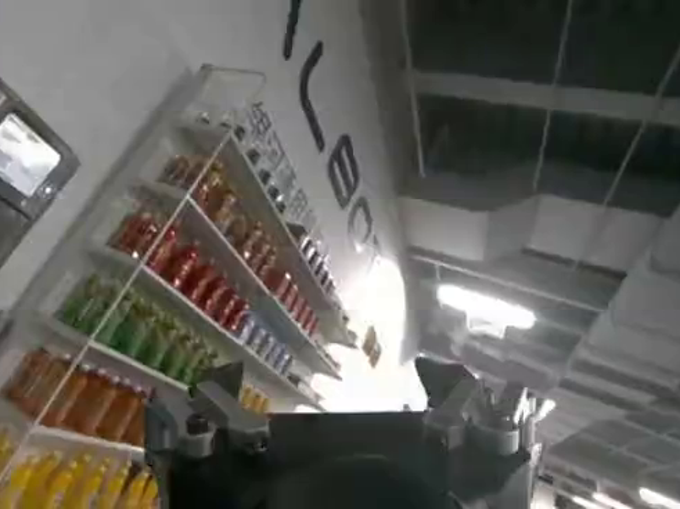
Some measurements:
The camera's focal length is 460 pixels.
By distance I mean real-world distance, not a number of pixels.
Kindly provide the distance between pixel (616, 233) and pixel (90, 38).
Approximately 4.94 metres

Depth estimate for pixel (651, 241), please.
Approximately 4.71 metres

What is the distance between the camera and pixel (90, 38)?
Approximately 1.62 metres

Need the closer of pixel (313, 292) and pixel (65, 62) to the camera.
Pixel (65, 62)

For my depth test, please say which of pixel (135, 227) and pixel (616, 233) is the farther object.
Pixel (616, 233)

Between pixel (313, 292) and pixel (65, 62), how far is it?
Approximately 2.21 metres

